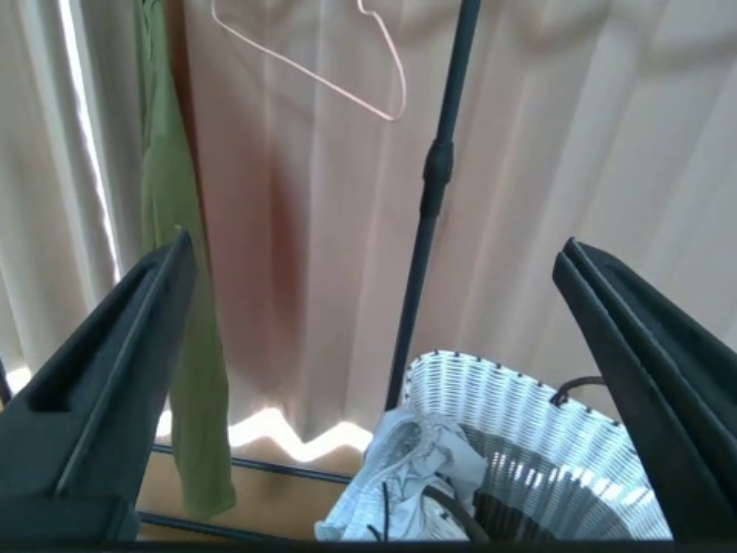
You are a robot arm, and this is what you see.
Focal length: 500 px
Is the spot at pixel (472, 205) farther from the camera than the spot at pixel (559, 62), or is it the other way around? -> spot at pixel (472, 205)
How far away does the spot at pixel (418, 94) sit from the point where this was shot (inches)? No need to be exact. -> 30
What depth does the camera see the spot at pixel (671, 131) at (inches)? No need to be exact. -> 33
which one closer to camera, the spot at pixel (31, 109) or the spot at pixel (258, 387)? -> spot at pixel (31, 109)
